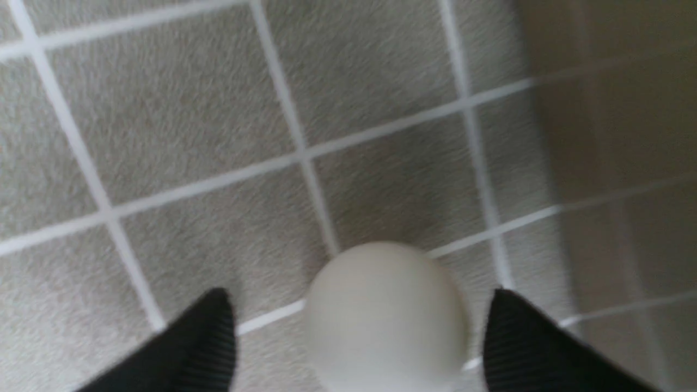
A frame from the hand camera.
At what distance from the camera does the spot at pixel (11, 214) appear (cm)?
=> 10.8 cm.
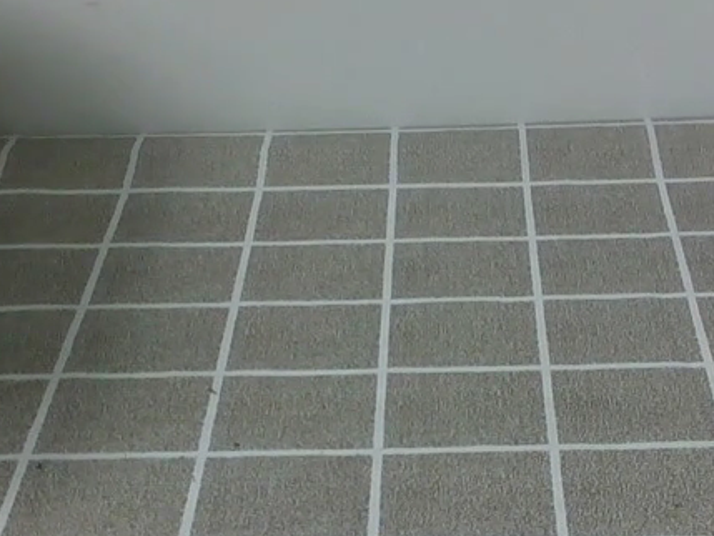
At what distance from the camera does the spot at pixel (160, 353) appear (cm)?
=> 47.5 cm.
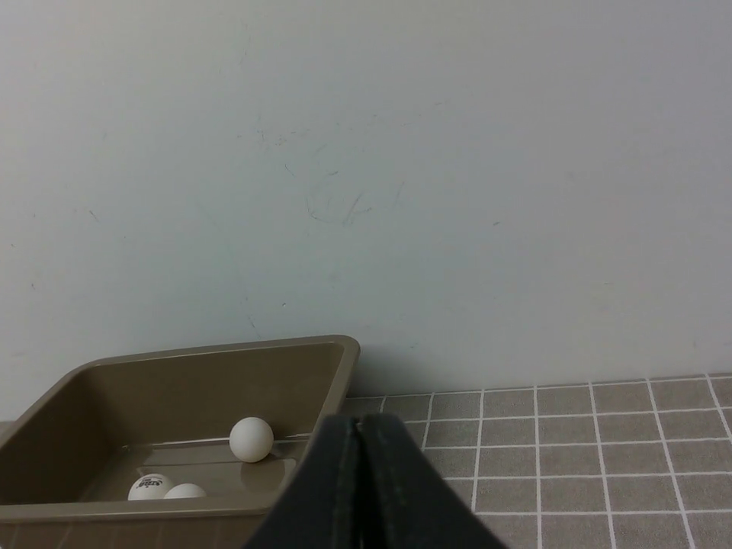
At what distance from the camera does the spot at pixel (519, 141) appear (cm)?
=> 58.8 cm.
